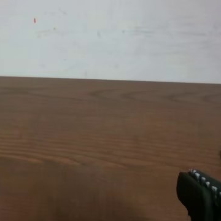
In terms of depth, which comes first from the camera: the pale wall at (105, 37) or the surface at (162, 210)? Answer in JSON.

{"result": "surface at (162, 210)"}

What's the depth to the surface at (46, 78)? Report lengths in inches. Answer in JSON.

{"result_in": 23.7}

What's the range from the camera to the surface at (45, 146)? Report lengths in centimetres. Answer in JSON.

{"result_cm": 34.5}

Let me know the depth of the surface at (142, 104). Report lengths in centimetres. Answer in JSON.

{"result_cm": 49.6}

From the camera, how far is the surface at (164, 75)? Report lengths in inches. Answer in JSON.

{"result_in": 24.2}

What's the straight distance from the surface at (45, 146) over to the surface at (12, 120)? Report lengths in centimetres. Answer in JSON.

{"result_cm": 12.2}

